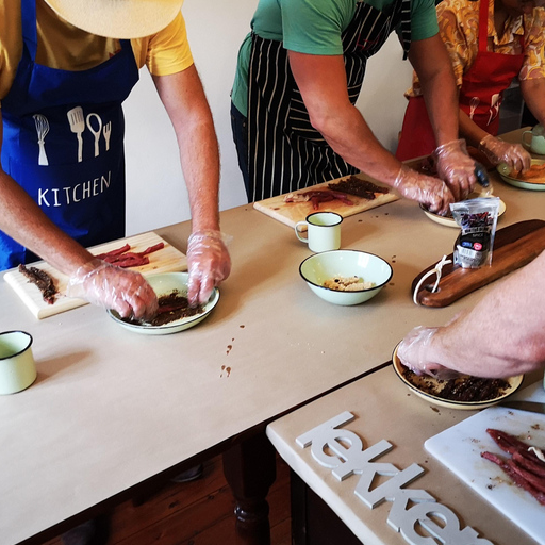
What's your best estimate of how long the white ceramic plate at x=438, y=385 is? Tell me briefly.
Roughly 0.19 m at its longest.
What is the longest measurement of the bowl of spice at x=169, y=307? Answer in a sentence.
I make the bowl of spice at x=169, y=307 about 0.19 m.
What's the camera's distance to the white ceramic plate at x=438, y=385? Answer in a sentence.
It's about 1.36 m away.
